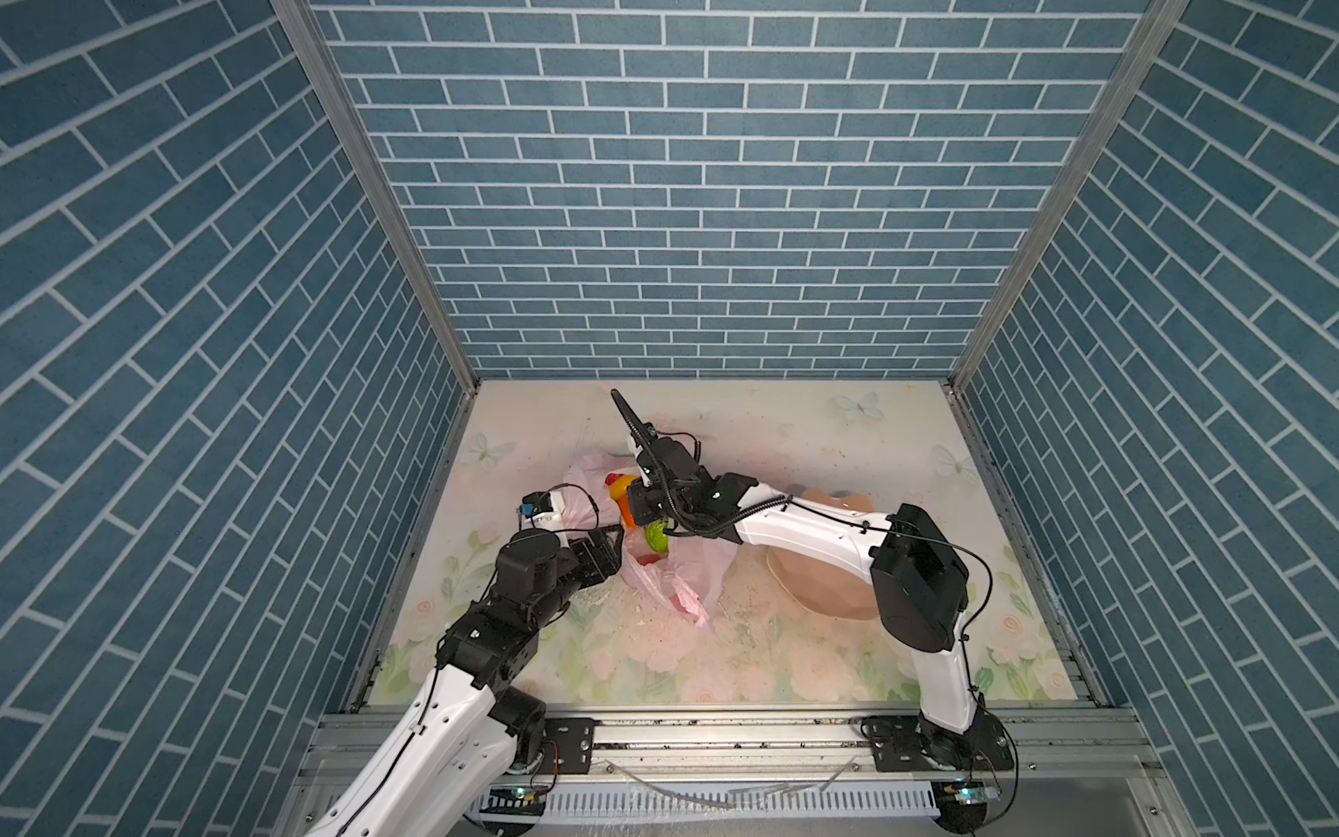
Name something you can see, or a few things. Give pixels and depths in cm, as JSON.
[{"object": "white slotted cable duct", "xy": [914, 801], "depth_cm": 71.5}, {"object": "aluminium base rail", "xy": [633, 748], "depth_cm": 76.3}]
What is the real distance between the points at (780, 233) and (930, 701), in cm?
80.3
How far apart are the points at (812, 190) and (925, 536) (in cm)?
66.7
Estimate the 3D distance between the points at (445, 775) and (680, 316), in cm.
87.8
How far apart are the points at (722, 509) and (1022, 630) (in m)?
0.625
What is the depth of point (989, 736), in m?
0.760
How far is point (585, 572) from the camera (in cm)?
69.2
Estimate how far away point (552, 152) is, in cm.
86.3
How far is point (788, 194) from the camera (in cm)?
92.1
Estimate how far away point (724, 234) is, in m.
0.979
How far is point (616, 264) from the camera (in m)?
1.031
